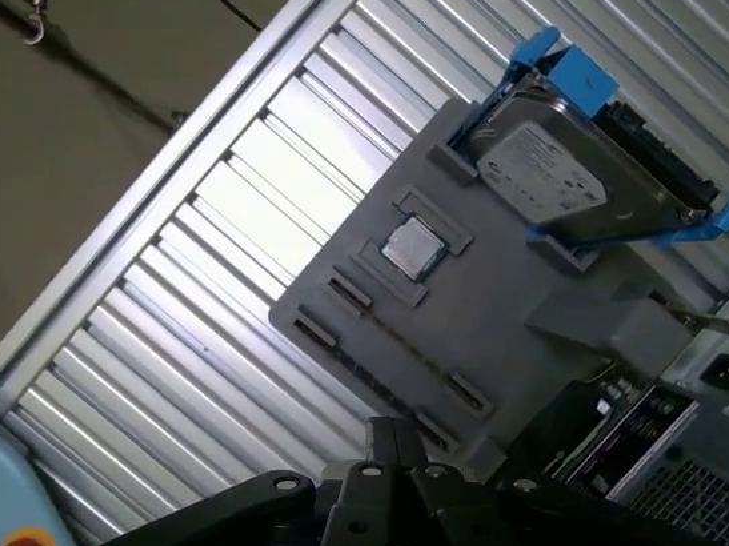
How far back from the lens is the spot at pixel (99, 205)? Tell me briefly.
44.8 inches, roughly.
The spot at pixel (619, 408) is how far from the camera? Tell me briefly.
Somewhere near 12.1 inches.
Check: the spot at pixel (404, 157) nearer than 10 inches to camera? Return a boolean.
false
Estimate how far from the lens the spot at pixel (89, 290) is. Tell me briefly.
14.6 inches.
